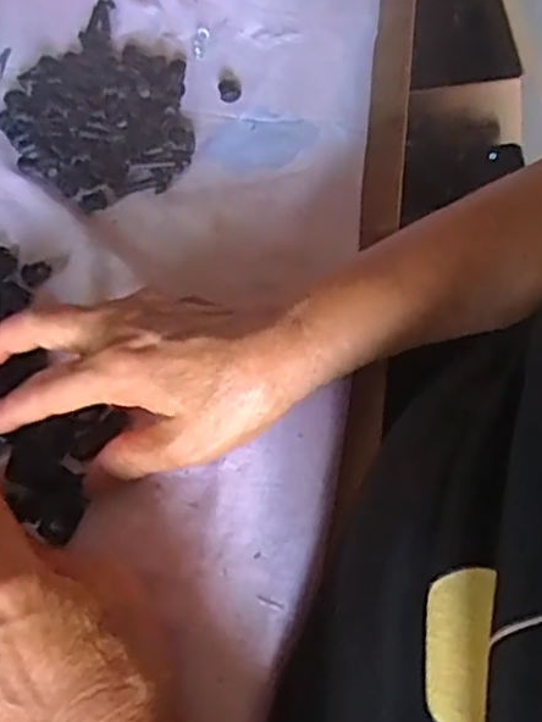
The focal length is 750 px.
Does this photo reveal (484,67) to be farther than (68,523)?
Yes

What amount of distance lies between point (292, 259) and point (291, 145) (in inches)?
3.21

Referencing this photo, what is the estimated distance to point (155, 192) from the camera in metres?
0.44

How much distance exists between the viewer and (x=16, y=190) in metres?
0.46

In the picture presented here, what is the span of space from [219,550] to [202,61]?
30.6cm

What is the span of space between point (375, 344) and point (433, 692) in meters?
0.15

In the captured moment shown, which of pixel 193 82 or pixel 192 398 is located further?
pixel 193 82

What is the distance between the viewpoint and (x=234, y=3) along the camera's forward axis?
49.5cm

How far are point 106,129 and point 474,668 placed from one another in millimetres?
360

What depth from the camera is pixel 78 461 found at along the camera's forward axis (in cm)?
38.7

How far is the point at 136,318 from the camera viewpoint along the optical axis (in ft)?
1.14

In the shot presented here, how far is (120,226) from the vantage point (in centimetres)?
43.7

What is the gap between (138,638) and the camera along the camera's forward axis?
30.9 centimetres

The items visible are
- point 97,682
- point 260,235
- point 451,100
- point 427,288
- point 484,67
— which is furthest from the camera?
point 484,67

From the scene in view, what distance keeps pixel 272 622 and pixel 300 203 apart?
216 mm

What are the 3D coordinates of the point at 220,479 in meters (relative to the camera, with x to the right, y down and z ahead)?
(-0.023, 0.055, 0.370)

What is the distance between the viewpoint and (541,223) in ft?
1.08

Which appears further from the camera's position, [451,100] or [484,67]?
[484,67]

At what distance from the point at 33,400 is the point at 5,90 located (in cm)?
24.2

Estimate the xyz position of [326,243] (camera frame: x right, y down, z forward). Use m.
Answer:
(0.030, -0.064, 0.401)

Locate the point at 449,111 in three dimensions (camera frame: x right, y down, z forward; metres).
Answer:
(0.203, -0.285, 0.821)

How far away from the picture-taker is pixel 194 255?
16.57 inches

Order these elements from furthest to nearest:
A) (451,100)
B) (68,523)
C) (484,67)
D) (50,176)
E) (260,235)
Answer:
(484,67) > (451,100) > (50,176) > (260,235) > (68,523)
